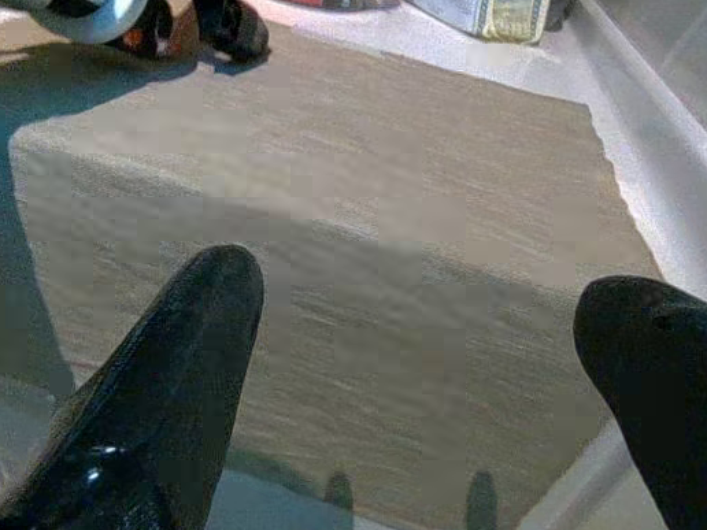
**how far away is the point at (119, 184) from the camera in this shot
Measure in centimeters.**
Close to 19.9 cm.

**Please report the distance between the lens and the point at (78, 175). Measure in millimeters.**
Maybe 202 mm.

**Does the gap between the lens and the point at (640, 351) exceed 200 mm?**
no

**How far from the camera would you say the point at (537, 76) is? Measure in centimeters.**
The camera is 39.1 cm from the point at (537, 76).

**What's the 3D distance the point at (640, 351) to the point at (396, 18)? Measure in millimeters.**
My estimate is 441 mm.

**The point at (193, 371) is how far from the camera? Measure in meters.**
It's 0.068 m away.

